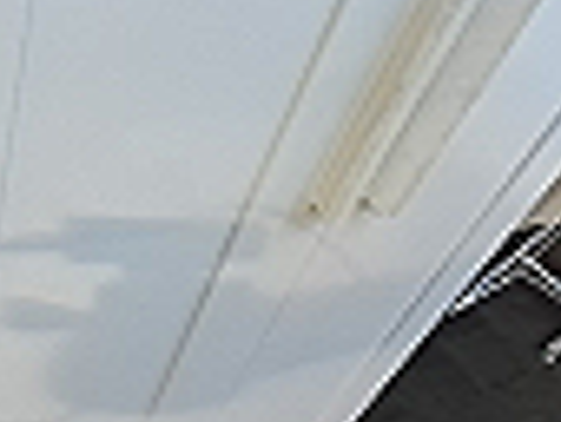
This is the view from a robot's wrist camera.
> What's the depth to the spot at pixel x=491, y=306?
around 220 cm
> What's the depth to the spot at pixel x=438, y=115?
around 46 cm
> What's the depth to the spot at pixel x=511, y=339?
around 208 cm
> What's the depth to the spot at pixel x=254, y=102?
around 38 cm
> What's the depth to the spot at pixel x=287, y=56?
around 37 cm
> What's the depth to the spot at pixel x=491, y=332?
around 206 cm
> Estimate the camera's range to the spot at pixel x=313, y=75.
around 39 cm
